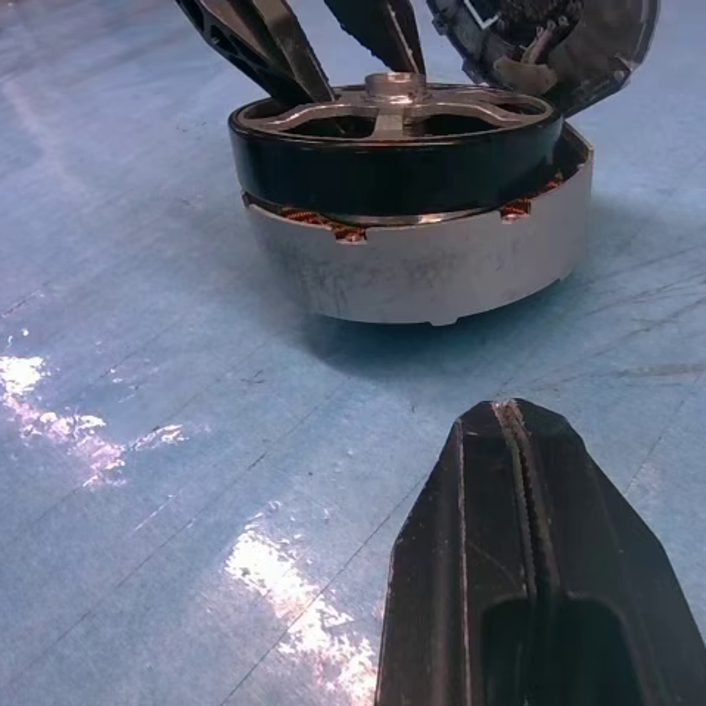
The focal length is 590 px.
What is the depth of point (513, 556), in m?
0.065
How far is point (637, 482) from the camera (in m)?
0.117
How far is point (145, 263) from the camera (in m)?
0.211
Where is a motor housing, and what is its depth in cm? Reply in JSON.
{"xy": [420, 266], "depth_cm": 13.1}
